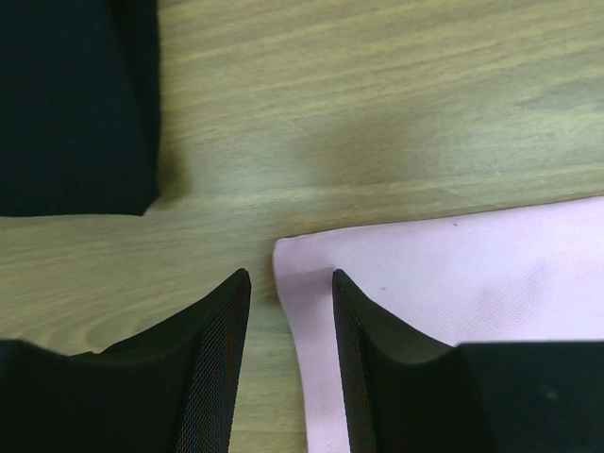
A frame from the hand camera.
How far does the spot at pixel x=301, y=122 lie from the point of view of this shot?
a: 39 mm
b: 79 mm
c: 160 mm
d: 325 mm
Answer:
c: 160 mm
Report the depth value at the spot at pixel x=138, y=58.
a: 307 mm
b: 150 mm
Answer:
b: 150 mm
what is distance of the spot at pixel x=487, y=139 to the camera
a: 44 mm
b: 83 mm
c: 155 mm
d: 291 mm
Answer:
c: 155 mm
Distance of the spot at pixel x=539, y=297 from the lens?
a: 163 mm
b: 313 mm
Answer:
a: 163 mm
